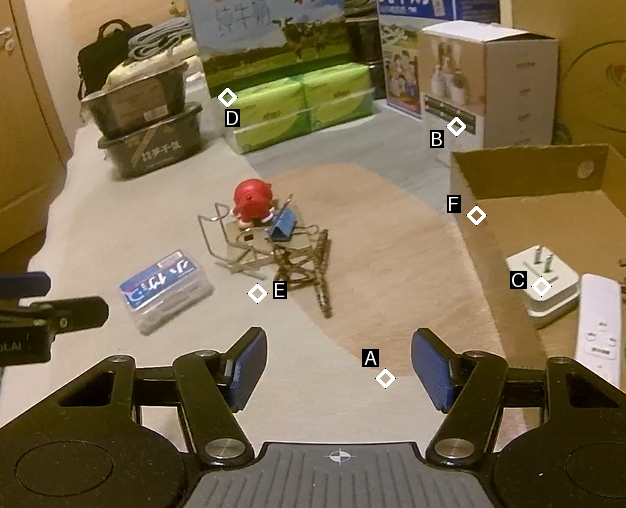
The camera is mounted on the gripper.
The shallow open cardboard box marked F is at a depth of 303 mm.
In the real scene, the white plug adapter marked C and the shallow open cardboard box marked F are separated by 80 mm, point to point.
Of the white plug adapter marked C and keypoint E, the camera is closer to the white plug adapter marked C.
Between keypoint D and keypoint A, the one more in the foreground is keypoint A.
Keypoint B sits 438 mm from the camera.
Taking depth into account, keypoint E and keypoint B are 307 mm apart.
